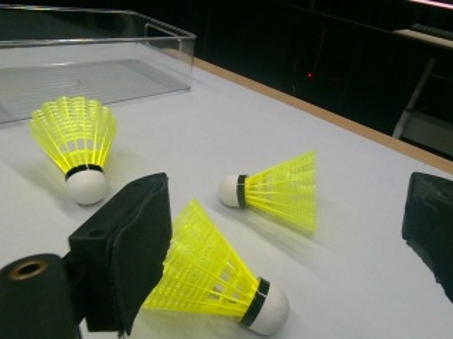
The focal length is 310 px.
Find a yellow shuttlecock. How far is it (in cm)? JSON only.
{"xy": [74, 123], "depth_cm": 23.9}
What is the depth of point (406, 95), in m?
1.52
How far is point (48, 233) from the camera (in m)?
0.20
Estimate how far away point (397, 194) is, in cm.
32.4
